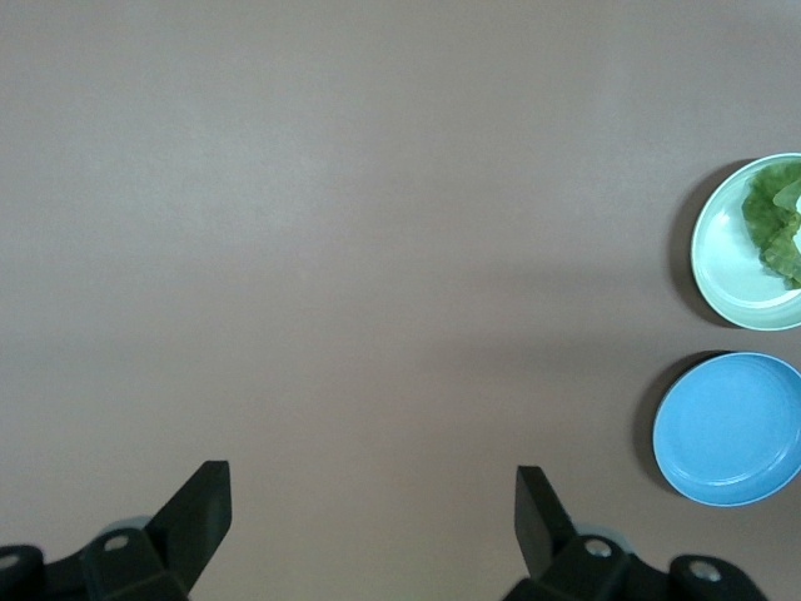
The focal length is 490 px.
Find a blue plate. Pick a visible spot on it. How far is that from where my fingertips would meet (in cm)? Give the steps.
Where the fingertips would meet: pixel (374, 489), depth ≈ 16.4 cm
Blue plate: pixel (732, 428), depth ≈ 59.4 cm
Ahead = object depth − fingertip depth = 59.4 − 16.4 = 43.0 cm
Right of the fingertips ≈ 41.6 cm
Down from the fingertips ≈ 9.0 cm
Total distance = √(ahead² + right² + down²) = √(43.0² + 41.6² + 9.0²) = 60.5 cm
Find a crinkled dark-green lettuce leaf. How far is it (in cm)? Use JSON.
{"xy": [775, 217], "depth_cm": 54.5}
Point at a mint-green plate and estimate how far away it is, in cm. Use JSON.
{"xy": [726, 266], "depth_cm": 56.2}
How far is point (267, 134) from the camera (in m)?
0.538
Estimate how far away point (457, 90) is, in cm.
53.3
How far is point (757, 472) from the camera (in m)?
0.601
